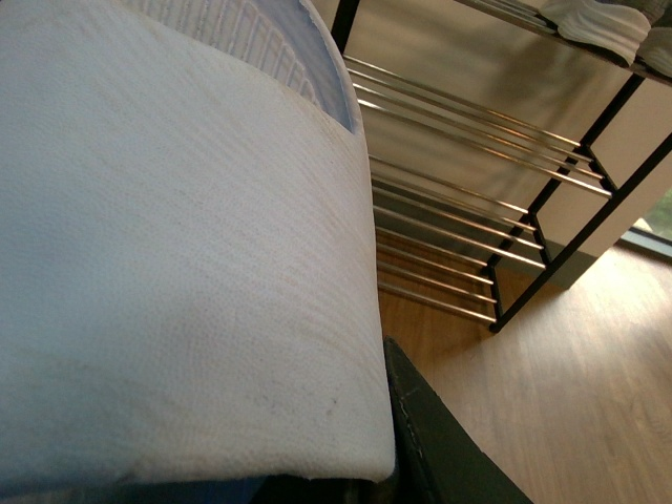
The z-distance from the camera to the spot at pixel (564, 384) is 781 millimeters.
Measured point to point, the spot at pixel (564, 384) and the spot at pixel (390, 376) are 852 millimeters apart.
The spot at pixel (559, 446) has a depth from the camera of 681 millimeters.
